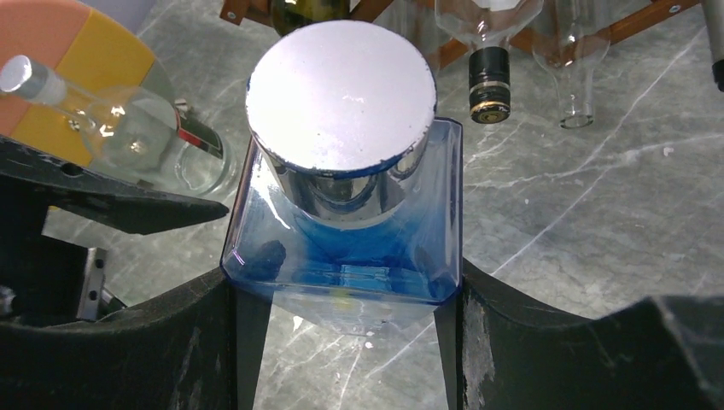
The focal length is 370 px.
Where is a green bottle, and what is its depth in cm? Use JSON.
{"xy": [293, 17], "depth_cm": 32.0}
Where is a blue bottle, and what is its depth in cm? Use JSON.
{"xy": [342, 245], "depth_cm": 9.2}
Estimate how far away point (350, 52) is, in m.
0.07
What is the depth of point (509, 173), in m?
0.40
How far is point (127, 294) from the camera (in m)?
0.50
